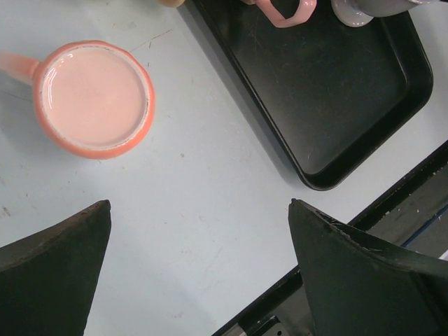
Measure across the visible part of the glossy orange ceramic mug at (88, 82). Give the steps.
Physical size ≈ 7.6 cm
Opposite edges: (38, 121), (127, 52)
Apparent size = sqrt((127 - 38)^2 + (121 - 52)^2) = 113 px
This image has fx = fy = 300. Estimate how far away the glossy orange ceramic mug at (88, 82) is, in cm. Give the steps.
Distance from the camera = focal length * physical size / apparent size = 300 * 7.6 / 113 = 20.2 cm
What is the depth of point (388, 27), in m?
0.388
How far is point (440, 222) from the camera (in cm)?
44.7
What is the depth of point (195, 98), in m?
0.316
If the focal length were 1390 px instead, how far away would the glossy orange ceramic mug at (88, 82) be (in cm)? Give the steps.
Distance from the camera = focal length * physical size / apparent size = 1390 * 7.6 / 113 = 93.5 cm
